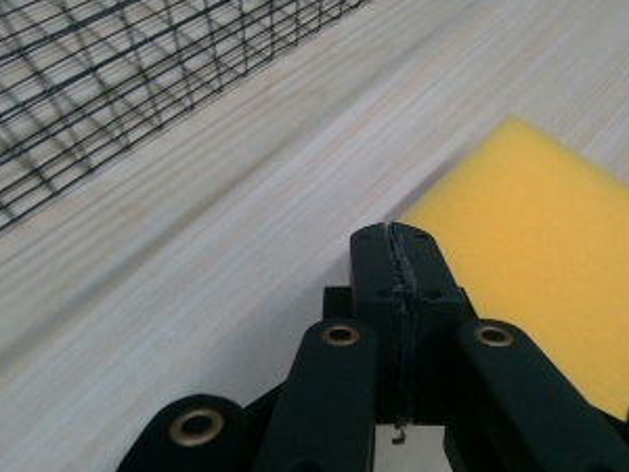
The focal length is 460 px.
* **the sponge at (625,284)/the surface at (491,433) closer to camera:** surface at (491,433)
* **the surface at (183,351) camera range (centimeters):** 12.8
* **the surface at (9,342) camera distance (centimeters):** 12.8
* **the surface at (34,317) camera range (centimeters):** 13.1
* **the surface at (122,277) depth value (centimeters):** 13.8
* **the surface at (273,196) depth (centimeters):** 15.3
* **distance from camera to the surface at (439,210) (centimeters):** 14.7
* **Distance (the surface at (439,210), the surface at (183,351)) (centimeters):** 8.9
